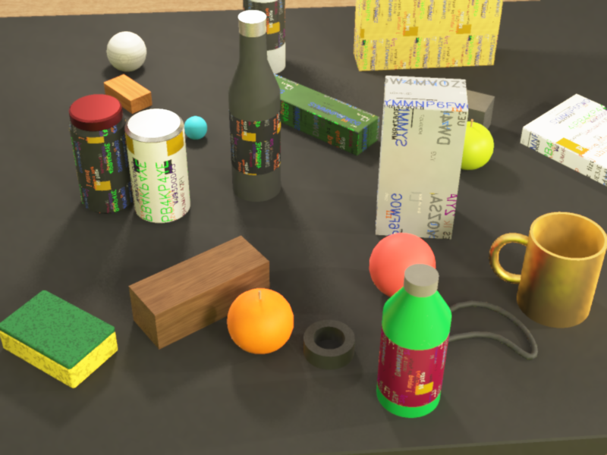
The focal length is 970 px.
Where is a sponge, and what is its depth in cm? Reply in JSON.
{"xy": [58, 338], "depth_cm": 94.8}
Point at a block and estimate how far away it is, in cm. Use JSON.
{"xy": [128, 93], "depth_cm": 133.1}
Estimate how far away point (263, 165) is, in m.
1.15
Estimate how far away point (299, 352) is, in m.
0.98
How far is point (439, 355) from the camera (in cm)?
87.5
